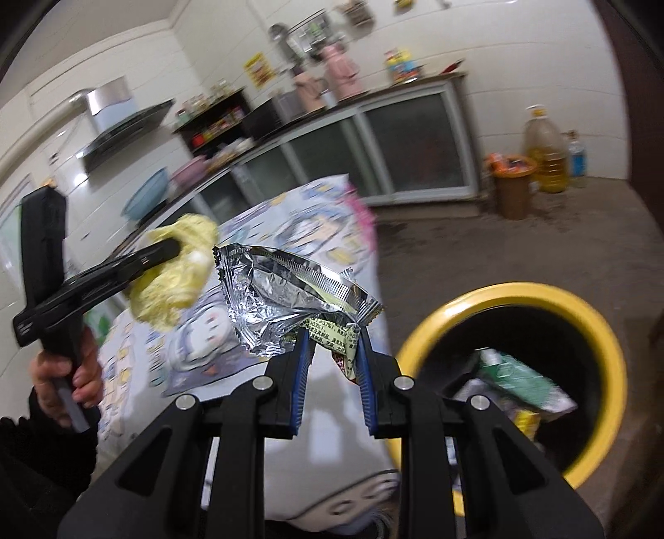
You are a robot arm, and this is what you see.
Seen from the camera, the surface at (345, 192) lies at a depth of 74.4 cm.
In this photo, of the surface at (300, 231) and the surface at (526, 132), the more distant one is the surface at (526, 132).
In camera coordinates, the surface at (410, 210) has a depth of 138.0 cm.
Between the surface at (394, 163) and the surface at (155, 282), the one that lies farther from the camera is the surface at (394, 163).
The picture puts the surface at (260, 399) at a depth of 7.1 cm.
